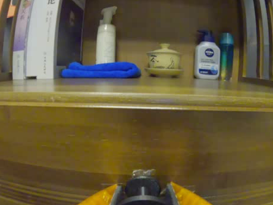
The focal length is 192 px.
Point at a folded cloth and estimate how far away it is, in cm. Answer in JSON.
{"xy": [101, 69], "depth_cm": 43.7}
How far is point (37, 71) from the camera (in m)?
0.350
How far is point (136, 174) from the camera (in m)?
0.143
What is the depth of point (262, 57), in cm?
37.6
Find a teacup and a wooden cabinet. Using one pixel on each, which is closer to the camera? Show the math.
Teacup: at (164, 58), depth ≈ 48.7 cm
Wooden cabinet: at (141, 144), depth ≈ 14.0 cm
Compare the depths: 14.0 < 48.7
Closer to the camera: wooden cabinet
